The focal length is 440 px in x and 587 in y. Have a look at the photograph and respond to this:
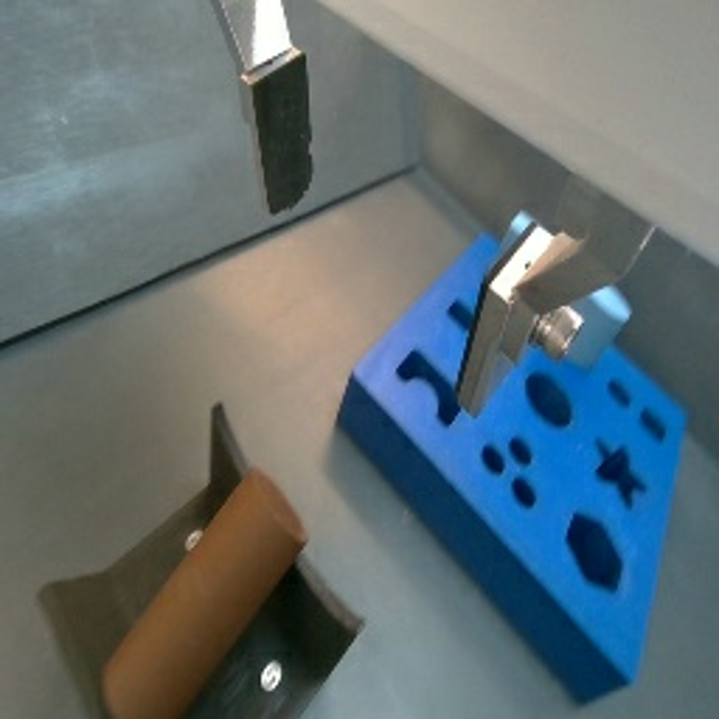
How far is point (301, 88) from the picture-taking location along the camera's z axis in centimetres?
14.7

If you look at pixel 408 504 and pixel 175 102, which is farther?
pixel 175 102

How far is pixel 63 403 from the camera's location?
302mm

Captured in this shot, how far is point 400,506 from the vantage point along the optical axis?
334 mm

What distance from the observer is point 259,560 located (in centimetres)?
20.2

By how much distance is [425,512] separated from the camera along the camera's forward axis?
1.067 ft

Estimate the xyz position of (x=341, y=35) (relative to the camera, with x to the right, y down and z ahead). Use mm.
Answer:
(-12, -282, 503)

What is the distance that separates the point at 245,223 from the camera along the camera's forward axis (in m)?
0.425

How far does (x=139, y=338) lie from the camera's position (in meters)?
0.344

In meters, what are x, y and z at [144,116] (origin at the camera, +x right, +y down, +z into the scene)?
(-0.174, -0.153, 0.365)

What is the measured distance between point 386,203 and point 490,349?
0.440 meters

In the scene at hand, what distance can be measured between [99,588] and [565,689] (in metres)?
0.302

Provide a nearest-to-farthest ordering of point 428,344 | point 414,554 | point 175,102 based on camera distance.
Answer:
point 414,554 < point 428,344 < point 175,102

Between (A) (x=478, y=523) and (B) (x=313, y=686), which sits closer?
(B) (x=313, y=686)

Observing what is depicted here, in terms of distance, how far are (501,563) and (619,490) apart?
134 mm

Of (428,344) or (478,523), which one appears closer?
(478,523)

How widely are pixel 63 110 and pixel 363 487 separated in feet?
1.024

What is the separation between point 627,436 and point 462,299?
6.42 inches

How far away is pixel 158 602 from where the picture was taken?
0.208 metres

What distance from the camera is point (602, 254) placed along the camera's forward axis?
8.8 centimetres

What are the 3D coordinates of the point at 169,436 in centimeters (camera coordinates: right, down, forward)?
(-12.9, 4.1, 31.2)

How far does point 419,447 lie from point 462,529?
0.053m

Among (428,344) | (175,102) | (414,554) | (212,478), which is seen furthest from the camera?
(175,102)
